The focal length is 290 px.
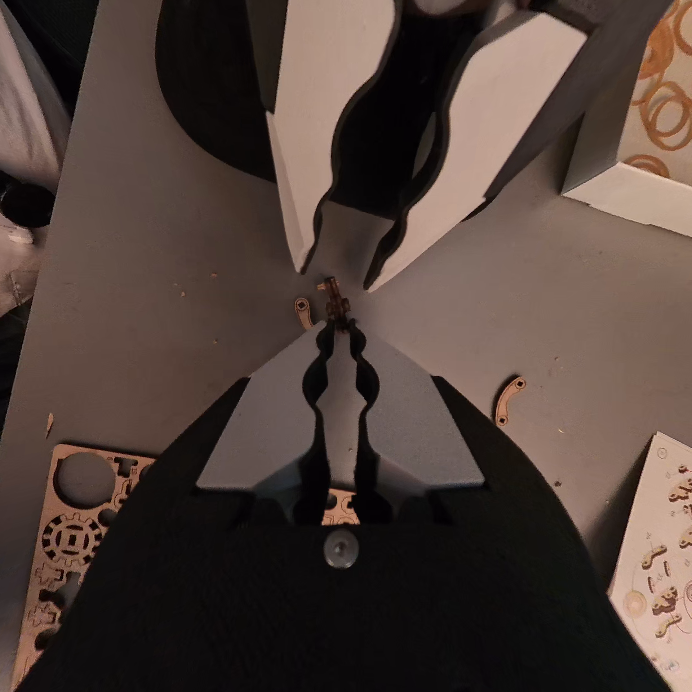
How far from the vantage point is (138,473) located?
0.156 meters

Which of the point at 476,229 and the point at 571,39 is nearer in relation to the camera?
the point at 571,39

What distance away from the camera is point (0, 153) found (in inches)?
7.44

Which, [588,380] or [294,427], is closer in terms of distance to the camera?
[294,427]

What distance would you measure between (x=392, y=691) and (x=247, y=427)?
56 mm

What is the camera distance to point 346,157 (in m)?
0.150

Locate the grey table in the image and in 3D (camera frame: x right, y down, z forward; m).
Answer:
[150,299], at (-0.104, -0.025, 0.154)

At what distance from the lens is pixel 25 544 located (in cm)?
15.7

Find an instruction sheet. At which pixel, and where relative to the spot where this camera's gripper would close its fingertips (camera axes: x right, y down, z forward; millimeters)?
(659, 561), offset (187, 141, 18)

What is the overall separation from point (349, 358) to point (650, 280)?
184mm

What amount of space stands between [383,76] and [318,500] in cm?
22.3

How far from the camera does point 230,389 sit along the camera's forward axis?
0.297ft

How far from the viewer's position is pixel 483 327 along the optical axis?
0.168 metres

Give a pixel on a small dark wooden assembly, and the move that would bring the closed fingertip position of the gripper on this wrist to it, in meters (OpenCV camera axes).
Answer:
(337, 304), offset (-0.003, -0.008, -0.007)

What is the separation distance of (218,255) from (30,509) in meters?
0.170

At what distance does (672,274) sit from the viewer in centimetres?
17.2

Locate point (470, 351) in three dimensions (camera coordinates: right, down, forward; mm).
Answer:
(72, 3, 168)

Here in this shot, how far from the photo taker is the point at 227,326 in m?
0.158

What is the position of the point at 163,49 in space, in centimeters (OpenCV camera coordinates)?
(-8.4, -13.5, 13.3)

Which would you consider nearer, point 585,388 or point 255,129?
point 255,129
